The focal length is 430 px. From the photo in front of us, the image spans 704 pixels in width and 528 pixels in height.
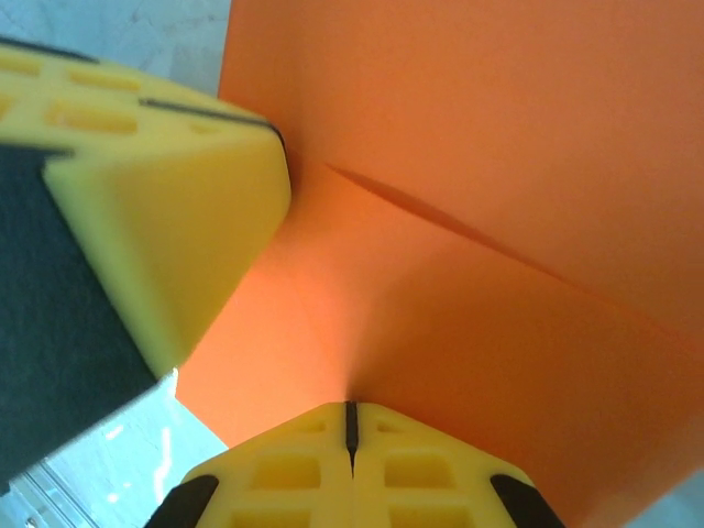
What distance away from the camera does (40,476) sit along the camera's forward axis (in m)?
0.247

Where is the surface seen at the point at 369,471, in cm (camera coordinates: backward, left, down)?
(-6.4, -0.3, 3.1)

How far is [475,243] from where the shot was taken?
0.066m

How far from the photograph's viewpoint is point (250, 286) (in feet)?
0.317

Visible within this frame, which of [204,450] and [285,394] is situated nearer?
[285,394]

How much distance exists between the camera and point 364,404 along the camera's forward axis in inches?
3.56

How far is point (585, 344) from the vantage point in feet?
0.206

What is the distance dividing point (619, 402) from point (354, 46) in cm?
6.7

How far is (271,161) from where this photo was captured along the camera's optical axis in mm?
70

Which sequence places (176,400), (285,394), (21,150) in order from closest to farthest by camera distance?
(21,150), (285,394), (176,400)

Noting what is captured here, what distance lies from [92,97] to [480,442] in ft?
0.273

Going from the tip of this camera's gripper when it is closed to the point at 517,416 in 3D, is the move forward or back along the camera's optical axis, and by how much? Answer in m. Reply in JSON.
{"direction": "back", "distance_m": 0.022}

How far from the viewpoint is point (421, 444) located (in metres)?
0.071

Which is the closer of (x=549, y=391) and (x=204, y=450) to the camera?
(x=549, y=391)

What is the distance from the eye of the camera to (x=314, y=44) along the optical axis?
70mm

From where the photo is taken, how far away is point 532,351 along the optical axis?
0.215 feet

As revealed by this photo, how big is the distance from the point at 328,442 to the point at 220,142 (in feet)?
0.166

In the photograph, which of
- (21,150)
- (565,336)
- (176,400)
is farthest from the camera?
(176,400)

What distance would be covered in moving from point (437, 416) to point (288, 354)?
0.035 metres

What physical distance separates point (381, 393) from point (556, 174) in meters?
0.051

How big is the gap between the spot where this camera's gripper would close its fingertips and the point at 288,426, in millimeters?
20

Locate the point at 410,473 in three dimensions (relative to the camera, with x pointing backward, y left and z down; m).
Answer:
(-0.071, -0.011, 0.034)

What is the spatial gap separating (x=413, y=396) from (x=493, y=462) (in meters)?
0.019

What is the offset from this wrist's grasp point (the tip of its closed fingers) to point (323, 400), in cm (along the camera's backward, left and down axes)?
(-0.2, 0.7, -0.5)

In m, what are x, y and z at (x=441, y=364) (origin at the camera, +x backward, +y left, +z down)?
(-0.075, -0.016, 0.017)

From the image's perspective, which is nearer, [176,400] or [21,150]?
[21,150]

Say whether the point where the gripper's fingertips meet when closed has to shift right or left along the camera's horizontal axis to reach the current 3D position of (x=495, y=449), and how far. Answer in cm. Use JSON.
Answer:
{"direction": "right", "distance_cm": 2.5}
